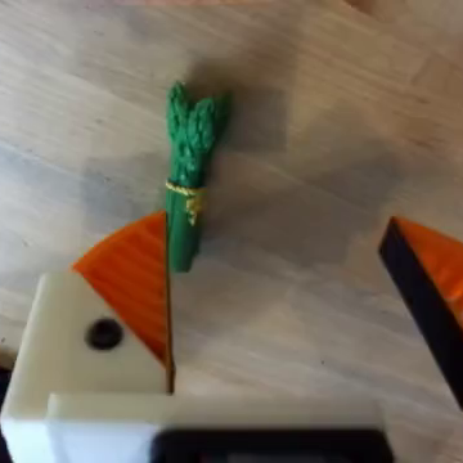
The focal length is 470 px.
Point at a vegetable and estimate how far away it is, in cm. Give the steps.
Position in the image: (190, 169)
Edges: (177, 272), (199, 99)
Size in pixels = √((199 - 177)² + (272 - 99)²) = 174 px
True size ≈ 9.9 cm
Distance from the camera = focal length · true size / size in pixels = 470 · 9.9 / 174 = 26.7 cm
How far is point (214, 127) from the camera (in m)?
0.25
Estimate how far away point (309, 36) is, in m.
0.26
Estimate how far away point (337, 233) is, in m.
0.30
